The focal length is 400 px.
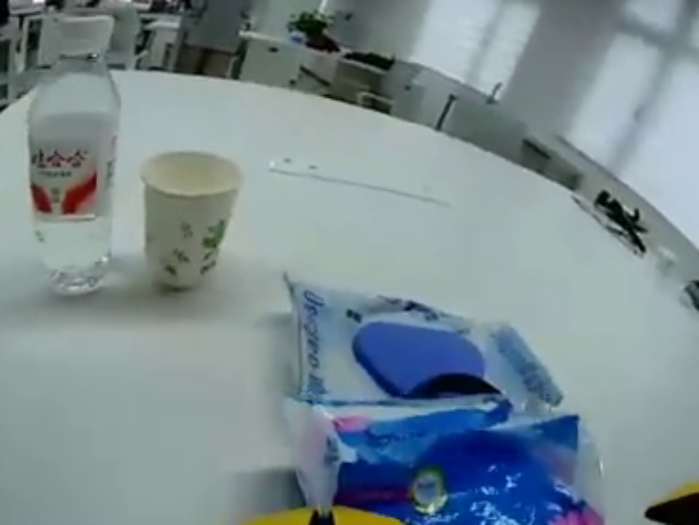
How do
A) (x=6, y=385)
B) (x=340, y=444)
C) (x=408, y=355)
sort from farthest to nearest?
1. (x=408, y=355)
2. (x=6, y=385)
3. (x=340, y=444)

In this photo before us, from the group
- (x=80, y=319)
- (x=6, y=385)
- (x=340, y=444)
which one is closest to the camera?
(x=340, y=444)

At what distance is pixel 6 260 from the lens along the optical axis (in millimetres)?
231

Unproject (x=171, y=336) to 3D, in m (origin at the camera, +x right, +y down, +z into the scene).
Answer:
(-0.113, 0.044, 0.234)

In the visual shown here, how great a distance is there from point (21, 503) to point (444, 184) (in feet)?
2.395

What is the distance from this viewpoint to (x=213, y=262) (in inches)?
10.96

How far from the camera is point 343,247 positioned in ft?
1.304

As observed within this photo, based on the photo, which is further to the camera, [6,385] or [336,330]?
[336,330]

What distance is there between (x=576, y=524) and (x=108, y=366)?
0.838 feet

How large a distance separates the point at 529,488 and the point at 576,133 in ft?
10.183

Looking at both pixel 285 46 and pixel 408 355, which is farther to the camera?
pixel 285 46

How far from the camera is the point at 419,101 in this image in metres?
3.191

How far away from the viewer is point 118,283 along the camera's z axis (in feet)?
0.836

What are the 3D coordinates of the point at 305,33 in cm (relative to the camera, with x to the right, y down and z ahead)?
(-34.2, -206.9, 316.9)

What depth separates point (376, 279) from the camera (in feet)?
1.213

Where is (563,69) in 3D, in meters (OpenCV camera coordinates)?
(1.691, -1.606, 2.618)

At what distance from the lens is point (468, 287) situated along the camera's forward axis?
42.5 centimetres

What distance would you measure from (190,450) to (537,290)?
0.465 meters

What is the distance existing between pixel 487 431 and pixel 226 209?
20.1cm

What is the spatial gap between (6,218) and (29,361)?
0.597 feet

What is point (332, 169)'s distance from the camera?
0.572 m

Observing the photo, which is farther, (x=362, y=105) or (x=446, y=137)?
(x=362, y=105)

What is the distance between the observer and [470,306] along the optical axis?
1.296 feet
